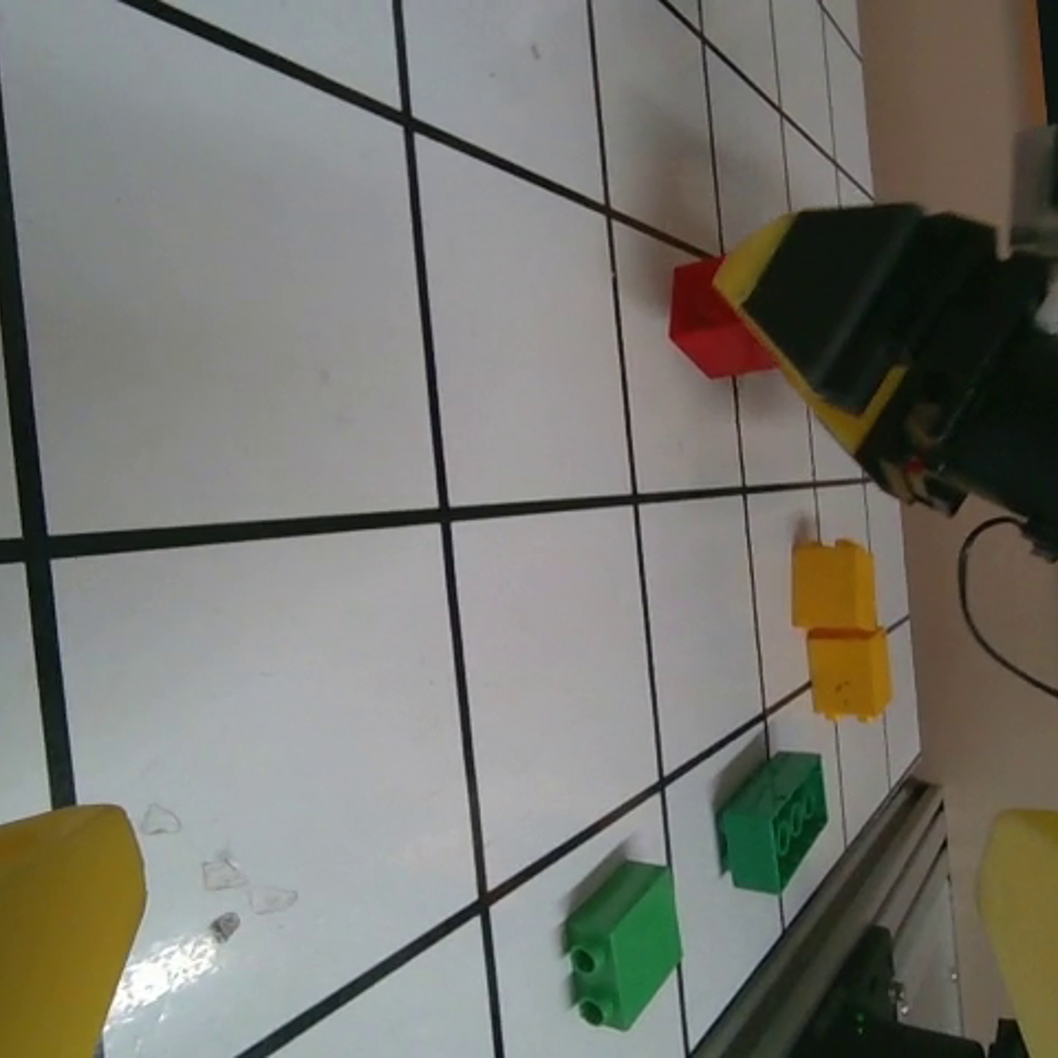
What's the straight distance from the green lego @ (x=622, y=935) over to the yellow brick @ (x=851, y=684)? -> 22.6 cm.
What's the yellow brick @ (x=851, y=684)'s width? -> 3.9 cm.
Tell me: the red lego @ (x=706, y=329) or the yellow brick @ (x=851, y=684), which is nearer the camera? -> The red lego.
